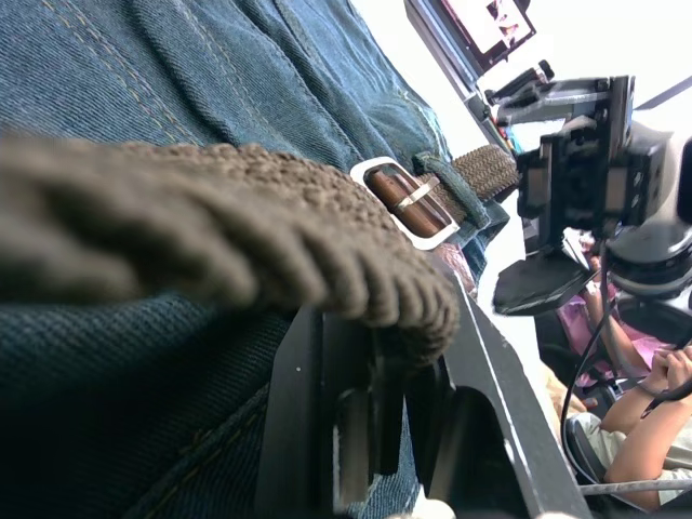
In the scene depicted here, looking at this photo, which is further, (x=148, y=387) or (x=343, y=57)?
(x=343, y=57)

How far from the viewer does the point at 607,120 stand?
0.187 m

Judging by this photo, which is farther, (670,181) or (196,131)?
(670,181)

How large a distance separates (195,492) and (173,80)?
109 mm

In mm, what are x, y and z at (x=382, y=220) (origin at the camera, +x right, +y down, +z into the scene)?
(6, -6, 65)

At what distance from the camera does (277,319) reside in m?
0.100

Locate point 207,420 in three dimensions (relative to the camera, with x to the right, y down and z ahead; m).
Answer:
(-0.026, 0.031, 0.079)

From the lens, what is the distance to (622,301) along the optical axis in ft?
1.049

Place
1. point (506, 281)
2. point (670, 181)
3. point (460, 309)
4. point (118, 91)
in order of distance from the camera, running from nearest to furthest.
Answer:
point (460, 309) → point (118, 91) → point (670, 181) → point (506, 281)

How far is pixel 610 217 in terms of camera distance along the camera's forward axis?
0.661ft

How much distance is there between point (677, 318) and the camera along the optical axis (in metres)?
0.304

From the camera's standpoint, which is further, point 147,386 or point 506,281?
point 506,281

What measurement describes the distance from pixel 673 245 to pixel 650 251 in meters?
0.011

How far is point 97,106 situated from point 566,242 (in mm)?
217

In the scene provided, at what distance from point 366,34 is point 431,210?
247mm

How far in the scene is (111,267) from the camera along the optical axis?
44 millimetres

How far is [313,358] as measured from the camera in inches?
2.55

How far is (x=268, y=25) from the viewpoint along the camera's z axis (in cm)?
18.9

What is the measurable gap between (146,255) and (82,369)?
3.5cm

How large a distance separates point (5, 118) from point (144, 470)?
0.233 feet

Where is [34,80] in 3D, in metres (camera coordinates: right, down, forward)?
(-0.066, -0.037, 0.088)

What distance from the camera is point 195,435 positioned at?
77 mm

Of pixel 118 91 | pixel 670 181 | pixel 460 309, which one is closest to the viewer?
pixel 460 309
